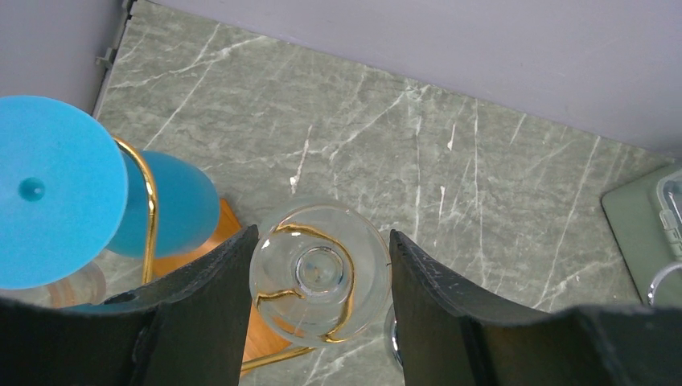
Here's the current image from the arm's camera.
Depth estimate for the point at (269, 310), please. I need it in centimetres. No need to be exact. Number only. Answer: 14
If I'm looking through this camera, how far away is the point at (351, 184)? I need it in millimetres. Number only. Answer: 516
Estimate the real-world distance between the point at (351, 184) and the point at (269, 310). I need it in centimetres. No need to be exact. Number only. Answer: 39
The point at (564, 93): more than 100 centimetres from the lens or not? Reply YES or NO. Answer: NO
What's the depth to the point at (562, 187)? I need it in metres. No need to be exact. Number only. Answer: 0.58
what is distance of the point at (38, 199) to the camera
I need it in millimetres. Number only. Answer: 135
